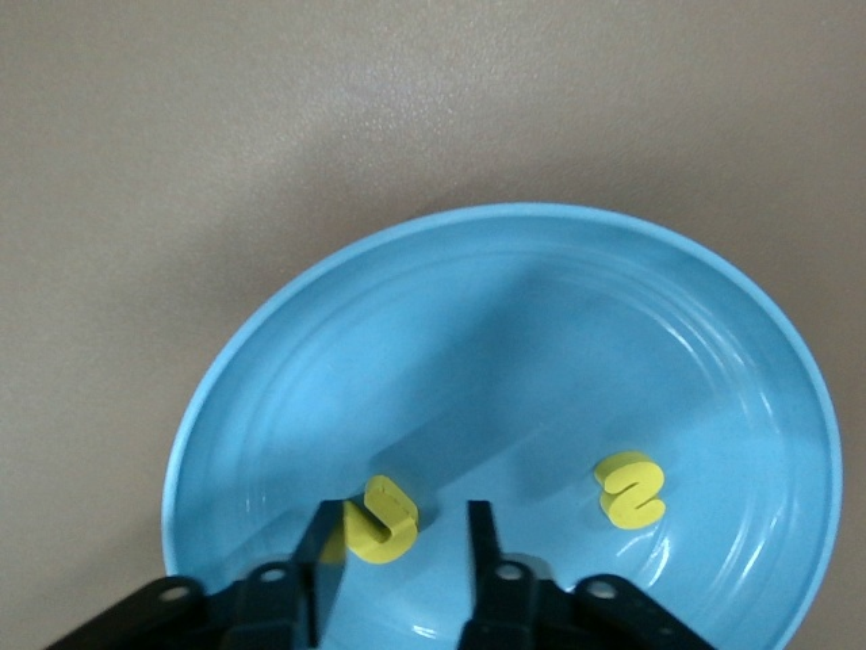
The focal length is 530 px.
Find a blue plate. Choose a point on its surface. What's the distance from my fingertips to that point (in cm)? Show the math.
Where the fingertips would meet: pixel (404, 529), depth ~ 16.4 cm
Blue plate: pixel (474, 352), depth ~ 15.9 cm
Ahead = object depth - fingertip depth = 15.9 - 16.4 = -0.5 cm
Right of the fingertips ~ 2.2 cm
Down from the fingertips ~ -5.6 cm
Total distance = sqrt(ahead**2 + right**2 + down**2) = sqrt((-0.5)**2 + 2.2**2 + (-5.6)**2) = 6.0 cm
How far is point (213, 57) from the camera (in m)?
0.138
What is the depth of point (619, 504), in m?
0.168
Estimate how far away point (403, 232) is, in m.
0.134
